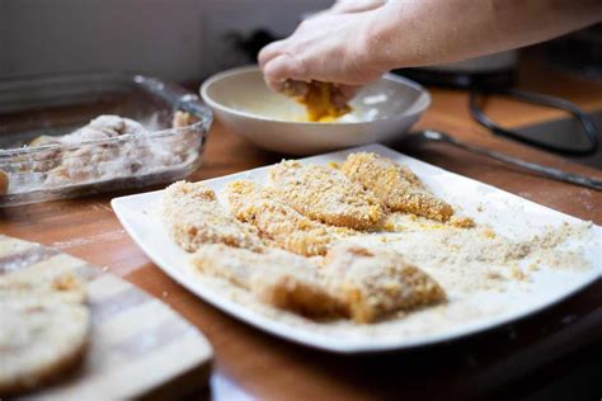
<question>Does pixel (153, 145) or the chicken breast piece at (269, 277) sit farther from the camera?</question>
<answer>Pixel (153, 145) is more distant.</answer>
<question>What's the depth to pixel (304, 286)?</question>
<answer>Close to 19.6 inches.</answer>
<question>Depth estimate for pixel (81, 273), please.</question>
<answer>20.9 inches from the camera.</answer>
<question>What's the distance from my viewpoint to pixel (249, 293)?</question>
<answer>20.1 inches or so.</answer>
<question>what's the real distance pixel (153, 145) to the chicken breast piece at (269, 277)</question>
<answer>They're about 7.8 inches apart.</answer>
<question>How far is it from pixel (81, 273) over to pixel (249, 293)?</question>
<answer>It comes to 3.8 inches.</answer>
